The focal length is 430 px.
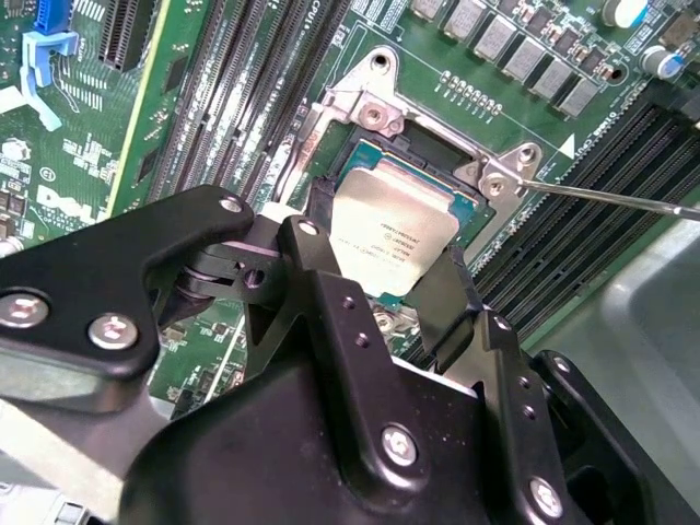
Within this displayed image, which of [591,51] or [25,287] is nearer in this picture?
[25,287]

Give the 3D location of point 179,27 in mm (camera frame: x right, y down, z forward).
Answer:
(-41, -56, 104)

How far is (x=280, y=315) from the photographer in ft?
0.317

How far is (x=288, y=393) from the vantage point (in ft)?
0.225

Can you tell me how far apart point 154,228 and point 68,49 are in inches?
3.06

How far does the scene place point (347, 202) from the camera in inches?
5.58

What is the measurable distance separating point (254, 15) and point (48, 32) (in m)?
0.055

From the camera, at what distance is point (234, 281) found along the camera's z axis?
104 mm

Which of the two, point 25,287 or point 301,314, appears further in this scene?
point 301,314

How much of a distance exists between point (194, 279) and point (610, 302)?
0.504 ft

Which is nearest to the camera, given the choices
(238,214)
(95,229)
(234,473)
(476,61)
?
(234,473)

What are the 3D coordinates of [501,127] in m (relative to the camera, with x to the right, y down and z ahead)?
(0.048, -0.042, 0.136)

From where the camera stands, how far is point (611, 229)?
0.498ft

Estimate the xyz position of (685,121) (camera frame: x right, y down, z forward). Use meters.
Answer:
(0.095, -0.039, 0.121)

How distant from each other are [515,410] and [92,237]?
0.085 meters

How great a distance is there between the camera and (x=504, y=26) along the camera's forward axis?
114mm

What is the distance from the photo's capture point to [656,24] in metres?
0.118

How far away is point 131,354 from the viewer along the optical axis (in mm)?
60

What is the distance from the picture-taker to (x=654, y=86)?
124mm

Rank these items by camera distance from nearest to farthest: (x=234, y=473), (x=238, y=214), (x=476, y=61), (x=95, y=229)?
1. (x=234, y=473)
2. (x=95, y=229)
3. (x=238, y=214)
4. (x=476, y=61)

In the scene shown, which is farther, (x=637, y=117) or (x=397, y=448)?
(x=637, y=117)

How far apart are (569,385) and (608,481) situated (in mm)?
24

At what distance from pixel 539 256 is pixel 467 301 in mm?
51
